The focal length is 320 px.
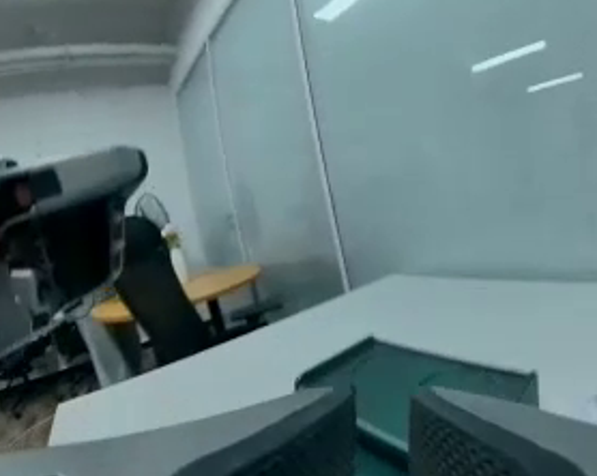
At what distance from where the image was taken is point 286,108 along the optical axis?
1565mm

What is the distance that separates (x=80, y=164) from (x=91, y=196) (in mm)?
23

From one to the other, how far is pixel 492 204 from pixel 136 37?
4.064m

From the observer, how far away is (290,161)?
1628 millimetres

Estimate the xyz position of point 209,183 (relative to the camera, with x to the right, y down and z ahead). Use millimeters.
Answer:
(-795, -476, 2883)

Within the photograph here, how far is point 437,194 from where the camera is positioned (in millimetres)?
934

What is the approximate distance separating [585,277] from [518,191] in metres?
0.279

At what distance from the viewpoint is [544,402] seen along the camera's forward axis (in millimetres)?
316

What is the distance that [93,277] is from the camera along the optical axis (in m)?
0.240

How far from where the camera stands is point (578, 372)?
33.5 cm

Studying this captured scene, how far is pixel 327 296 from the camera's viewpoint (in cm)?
163.2

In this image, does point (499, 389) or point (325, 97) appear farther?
point (325, 97)

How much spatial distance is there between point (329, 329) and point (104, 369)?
193.4 centimetres

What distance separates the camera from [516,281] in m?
0.728

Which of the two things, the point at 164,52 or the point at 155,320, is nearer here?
the point at 155,320

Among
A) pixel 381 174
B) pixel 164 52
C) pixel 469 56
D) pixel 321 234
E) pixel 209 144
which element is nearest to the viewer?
pixel 469 56

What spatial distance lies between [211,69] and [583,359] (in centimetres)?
272.9

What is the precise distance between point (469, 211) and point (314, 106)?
2.744ft

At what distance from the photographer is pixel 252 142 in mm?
1964

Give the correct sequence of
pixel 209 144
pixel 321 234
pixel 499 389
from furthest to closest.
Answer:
1. pixel 209 144
2. pixel 321 234
3. pixel 499 389

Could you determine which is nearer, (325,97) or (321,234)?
(325,97)

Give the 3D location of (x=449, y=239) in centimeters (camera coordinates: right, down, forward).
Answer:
(46.7, 0.6, 93.3)

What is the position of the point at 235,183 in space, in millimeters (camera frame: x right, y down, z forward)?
(-457, -386, 2333)
